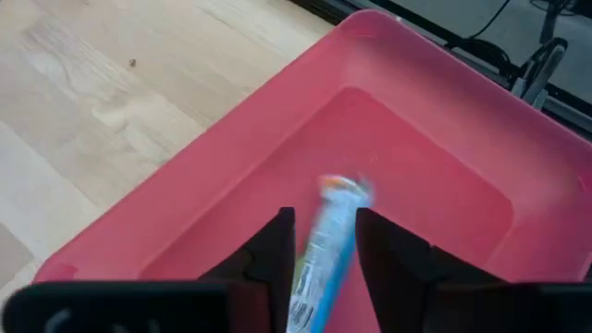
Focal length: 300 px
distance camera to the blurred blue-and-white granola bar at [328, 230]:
18.0 centimetres
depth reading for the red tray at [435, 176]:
23.2 centimetres
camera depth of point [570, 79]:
139.4 centimetres
